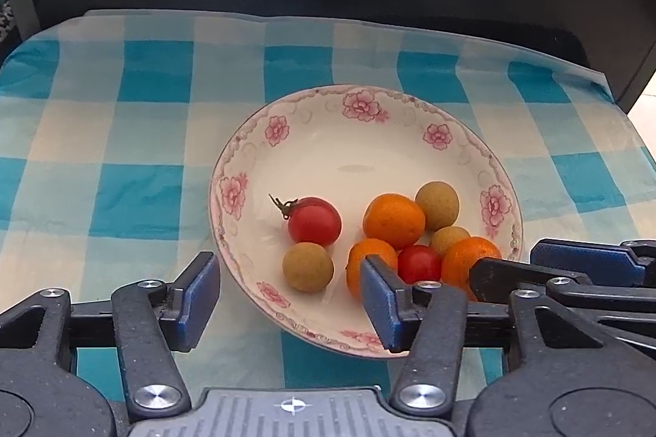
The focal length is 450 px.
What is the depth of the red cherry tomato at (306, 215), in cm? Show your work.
True size: about 2.4 cm
Endpoints: (306, 197), (306, 241)
Apparent size = 241 - 197 = 44 px
Depth = focal length * true size / apparent size = 450 * 2.4 / 44 = 24.5 cm
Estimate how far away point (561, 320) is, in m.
0.079
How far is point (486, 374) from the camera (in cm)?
21.3
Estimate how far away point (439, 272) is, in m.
0.224
